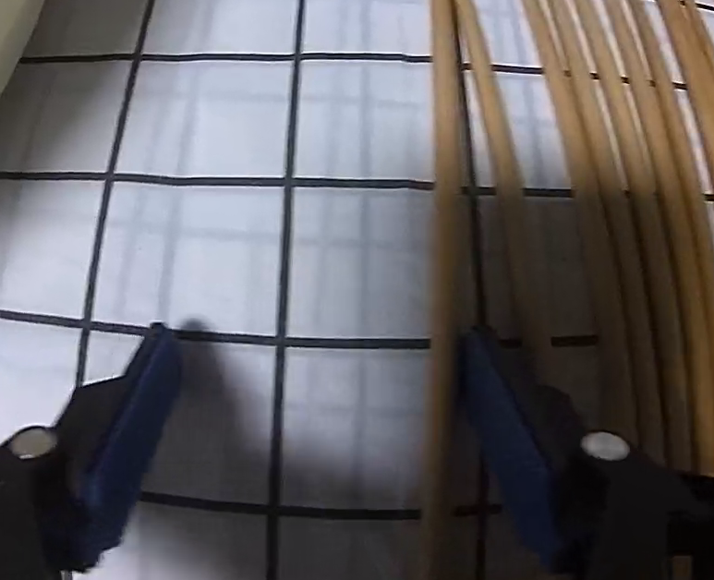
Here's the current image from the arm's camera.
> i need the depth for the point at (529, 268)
Close to 5.3 in.
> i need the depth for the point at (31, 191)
Close to 5.2 in.
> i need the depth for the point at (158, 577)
Close to 4.4 in.
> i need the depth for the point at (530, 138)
Close to 5.7 in.
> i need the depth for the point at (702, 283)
Close to 5.4 in.
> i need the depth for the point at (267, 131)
Close to 5.6 in.
